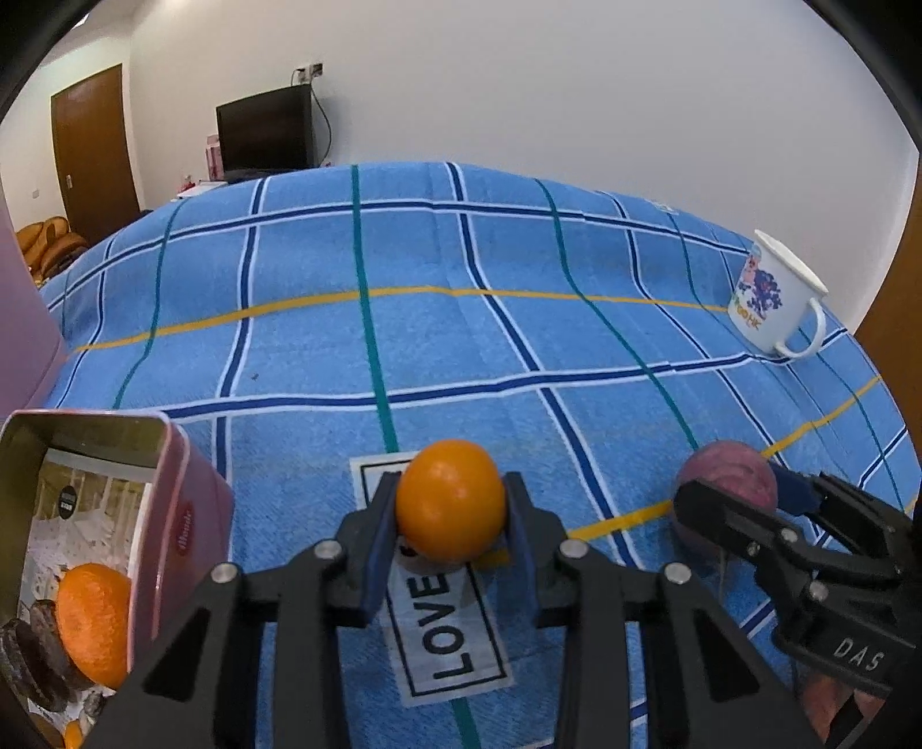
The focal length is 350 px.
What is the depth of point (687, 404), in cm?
17.5
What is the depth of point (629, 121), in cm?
76.7
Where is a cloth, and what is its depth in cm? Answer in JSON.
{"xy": [331, 318], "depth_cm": 19.2}
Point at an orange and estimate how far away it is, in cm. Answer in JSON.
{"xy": [449, 490], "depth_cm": 9.6}
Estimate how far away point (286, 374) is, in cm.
16.4
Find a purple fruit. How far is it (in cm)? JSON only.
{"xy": [728, 464], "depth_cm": 10.2}
